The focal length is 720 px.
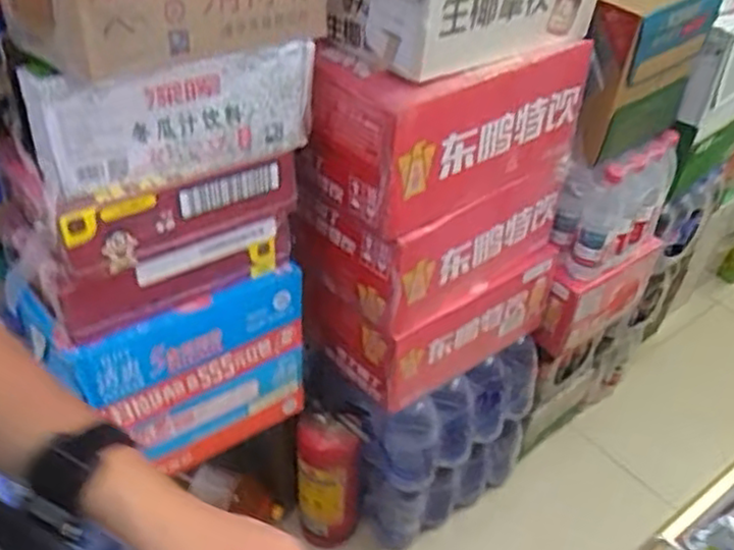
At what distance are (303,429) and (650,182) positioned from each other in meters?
0.772

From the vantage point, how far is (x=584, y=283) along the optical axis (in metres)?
1.361

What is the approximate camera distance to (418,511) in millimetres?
1478

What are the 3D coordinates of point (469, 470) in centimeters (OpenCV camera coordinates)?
(22.9, 44.3, 156.5)

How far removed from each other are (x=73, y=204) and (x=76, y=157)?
54 mm

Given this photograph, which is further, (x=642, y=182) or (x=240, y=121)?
(x=642, y=182)

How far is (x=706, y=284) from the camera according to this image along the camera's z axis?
2248mm

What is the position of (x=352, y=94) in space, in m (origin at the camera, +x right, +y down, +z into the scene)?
(-0.021, -0.230, 0.983)

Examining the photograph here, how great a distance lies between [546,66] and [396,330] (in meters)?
0.441

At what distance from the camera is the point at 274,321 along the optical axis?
1082 millimetres

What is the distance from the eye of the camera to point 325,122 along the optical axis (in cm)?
101.8

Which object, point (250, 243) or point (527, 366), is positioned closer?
point (250, 243)

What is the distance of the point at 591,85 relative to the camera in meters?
1.182

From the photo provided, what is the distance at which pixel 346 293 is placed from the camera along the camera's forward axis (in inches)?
46.87

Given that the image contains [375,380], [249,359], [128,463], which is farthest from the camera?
[375,380]

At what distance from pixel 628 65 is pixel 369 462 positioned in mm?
852

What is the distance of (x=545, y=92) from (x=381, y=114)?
0.966 feet

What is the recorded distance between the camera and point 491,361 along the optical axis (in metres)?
1.413

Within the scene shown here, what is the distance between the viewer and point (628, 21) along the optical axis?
1085mm

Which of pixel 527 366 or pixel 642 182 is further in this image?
pixel 527 366

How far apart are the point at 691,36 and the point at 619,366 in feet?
2.871

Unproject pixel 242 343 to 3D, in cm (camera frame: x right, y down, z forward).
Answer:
(-18.6, 10.7, 105.4)

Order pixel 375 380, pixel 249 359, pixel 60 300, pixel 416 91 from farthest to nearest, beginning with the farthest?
pixel 375 380 > pixel 249 359 > pixel 416 91 > pixel 60 300
